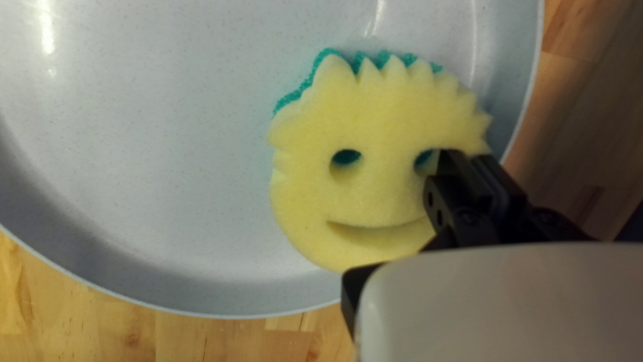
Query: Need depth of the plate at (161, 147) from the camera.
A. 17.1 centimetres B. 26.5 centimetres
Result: A
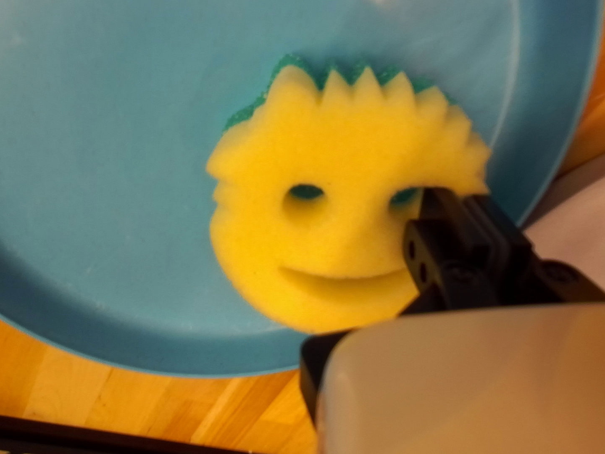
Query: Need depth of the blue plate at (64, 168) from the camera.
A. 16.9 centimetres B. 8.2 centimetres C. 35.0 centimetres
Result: A
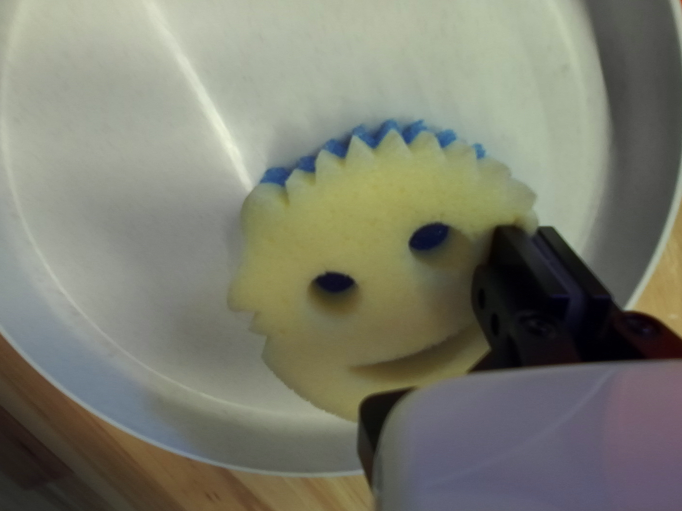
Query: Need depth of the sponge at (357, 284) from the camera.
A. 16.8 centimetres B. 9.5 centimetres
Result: A
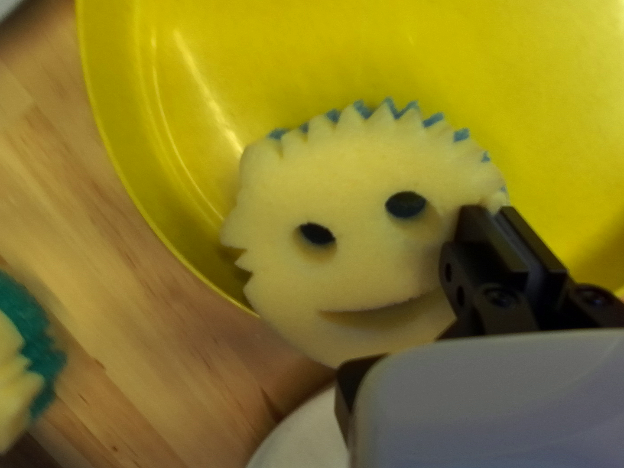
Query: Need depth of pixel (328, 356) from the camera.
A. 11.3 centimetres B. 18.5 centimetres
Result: B
